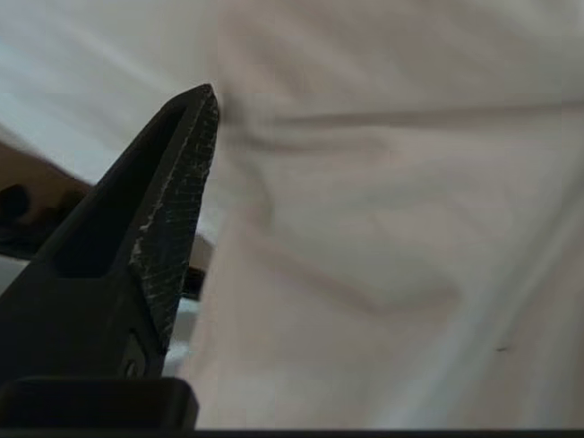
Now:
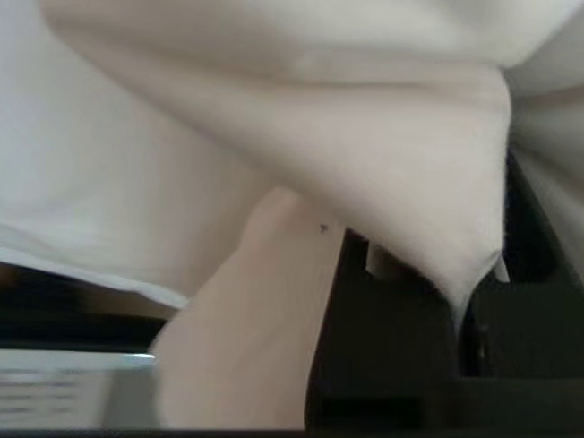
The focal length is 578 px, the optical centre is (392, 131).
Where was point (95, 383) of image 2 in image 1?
hidden
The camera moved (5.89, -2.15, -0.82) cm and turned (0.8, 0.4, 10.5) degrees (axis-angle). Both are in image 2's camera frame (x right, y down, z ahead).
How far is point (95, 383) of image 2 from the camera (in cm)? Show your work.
Match in image 1: hidden, so can't triangulate
Depth by eye ≈ 43.9 cm
